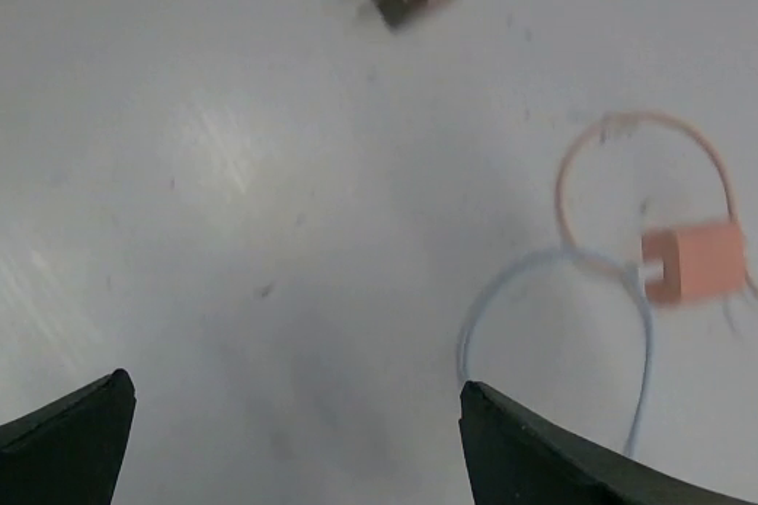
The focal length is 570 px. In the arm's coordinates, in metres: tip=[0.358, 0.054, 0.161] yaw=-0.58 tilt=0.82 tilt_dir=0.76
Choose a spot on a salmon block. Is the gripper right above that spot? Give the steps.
Salmon block: pixel (693, 261)
Going straight down, the gripper lands at: (240, 331)
Offset right in the picture ~ 0.241 m
Offset up in the picture ~ 0.039 m
Picture right, in the arm's axes = (cos(yaw), sin(yaw)) = (cos(-0.58), sin(-0.58)) = (0.836, -0.548)
Picture up, in the arm's axes = (-sin(yaw), cos(yaw)) = (0.548, 0.836)
Move = offset right * picture right + offset up * picture up = 0.241 * (0.836, -0.548) + 0.039 * (0.548, 0.836) = (0.223, -0.099) m
New position = tip + move = (0.358, 0.054) + (0.223, -0.099) = (0.581, -0.045) m
Length of the move = sqrt(0.223**2 + (-0.099)**2) = 0.244 m
Lined up (within 0.02 m)? 0.244 >= 0.02, so no
